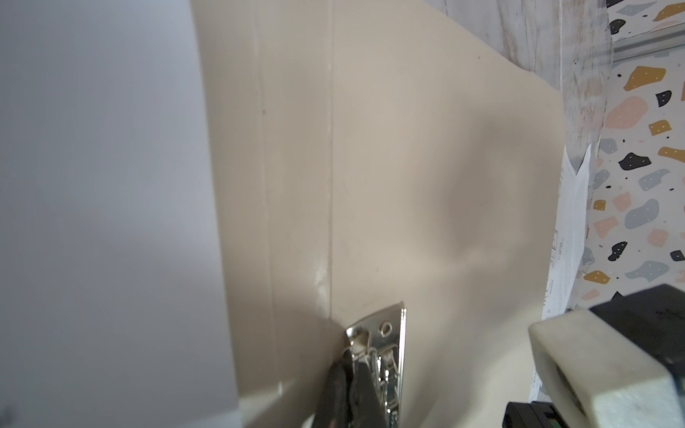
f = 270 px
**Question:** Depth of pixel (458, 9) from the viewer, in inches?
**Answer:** 4.9

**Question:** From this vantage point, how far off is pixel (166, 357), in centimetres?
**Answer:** 5.9

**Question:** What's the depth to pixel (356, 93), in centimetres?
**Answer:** 8.3

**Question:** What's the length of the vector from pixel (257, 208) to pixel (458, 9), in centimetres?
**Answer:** 12.4

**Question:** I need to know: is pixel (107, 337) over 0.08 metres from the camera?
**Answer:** No.

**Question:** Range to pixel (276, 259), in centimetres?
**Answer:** 7.4

